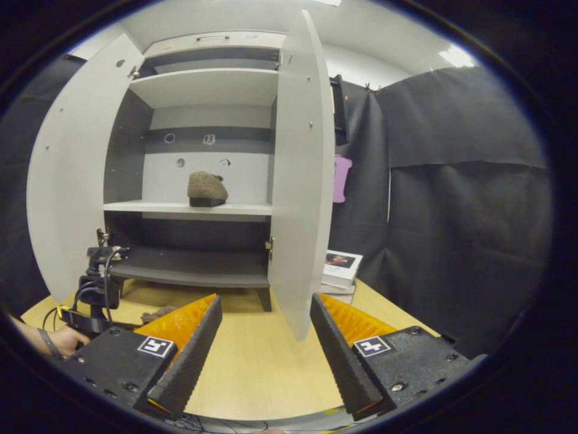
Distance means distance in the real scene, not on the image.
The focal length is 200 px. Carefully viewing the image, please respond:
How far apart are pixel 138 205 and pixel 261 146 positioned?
0.484 metres

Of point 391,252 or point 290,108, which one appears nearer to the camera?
point 290,108

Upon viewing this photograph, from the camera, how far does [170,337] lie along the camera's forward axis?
7.0 cm

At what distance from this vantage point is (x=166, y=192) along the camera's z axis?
1.995ft

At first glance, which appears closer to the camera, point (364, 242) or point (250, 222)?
point (250, 222)

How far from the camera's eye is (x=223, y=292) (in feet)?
1.718

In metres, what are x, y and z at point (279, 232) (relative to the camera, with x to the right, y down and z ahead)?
(-0.018, 0.034, 0.365)

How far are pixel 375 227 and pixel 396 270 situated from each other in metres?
0.336

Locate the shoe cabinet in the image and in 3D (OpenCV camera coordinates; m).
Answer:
(206, 90), at (-0.251, -0.484, 0.462)

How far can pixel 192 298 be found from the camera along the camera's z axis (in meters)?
0.462

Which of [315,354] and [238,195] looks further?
[238,195]

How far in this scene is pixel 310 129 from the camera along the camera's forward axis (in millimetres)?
230

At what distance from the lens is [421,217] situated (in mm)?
866

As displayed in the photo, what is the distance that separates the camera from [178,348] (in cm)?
6.3

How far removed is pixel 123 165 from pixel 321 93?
59.8 cm

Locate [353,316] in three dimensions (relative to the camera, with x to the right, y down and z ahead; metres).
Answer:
(0.043, 0.071, 0.103)

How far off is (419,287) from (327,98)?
3.599 feet

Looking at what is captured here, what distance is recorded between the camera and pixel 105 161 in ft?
1.021
